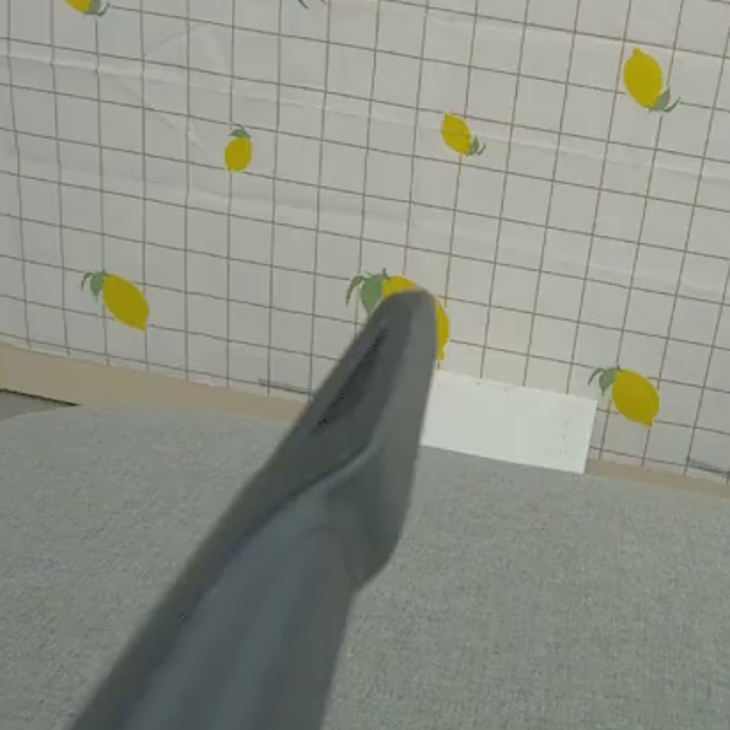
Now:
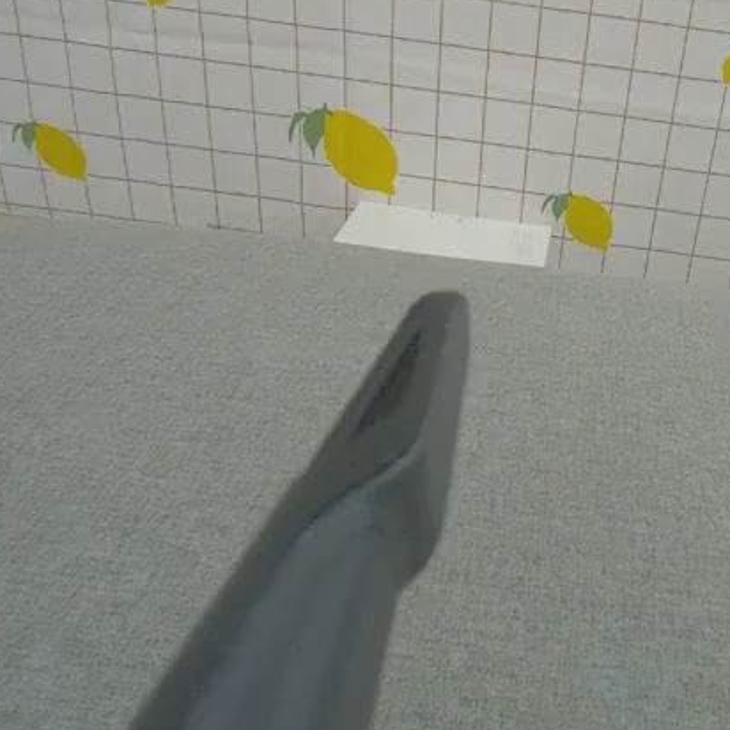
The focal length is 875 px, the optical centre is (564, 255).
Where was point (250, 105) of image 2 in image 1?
[312, 267]
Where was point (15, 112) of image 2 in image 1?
[87, 262]
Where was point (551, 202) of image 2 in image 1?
[599, 375]
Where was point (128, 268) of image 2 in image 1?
[204, 467]
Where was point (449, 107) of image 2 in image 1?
[504, 278]
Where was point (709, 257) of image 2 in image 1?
out of view
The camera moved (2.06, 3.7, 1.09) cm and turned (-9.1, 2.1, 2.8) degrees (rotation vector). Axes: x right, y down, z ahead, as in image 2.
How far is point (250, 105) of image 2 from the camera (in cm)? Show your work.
Match in image 1: (312, 267)
Lens distortion: small
Without the rotation = (312, 267) rotated by (9.1, -2.1, -2.8) degrees = (272, 140)
Shift in y = 140 - 105 = 35 px
Pixels from centre = 140 - 255 = -115 px
Depth = (focal length × move down - pixels from centre × move ahead) / shift = (875 × 3.7 - (-115) × 1.09) / 35 = (3237.5 - (-125.35)) / 35 = 3362.85 / 35 = 96.1 cm
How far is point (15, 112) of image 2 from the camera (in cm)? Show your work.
Match in image 1: (87, 262)
Lens distortion: small
Without the rotation = (87, 262) rotated by (9.1, -2.1, -2.8) degrees = (37, 146)
Shift in y = 146 - 112 = 34 px
Pixels from centre = 146 - 255 = -109 px
Depth = (focal length × move down - pixels from centre × move ahead) / shift = (875 × 3.7 - (-109) × 1.09) / 34 = (3237.5 - (-118.81)) / 34 = 3356.31 / 34 = 98.7 cm
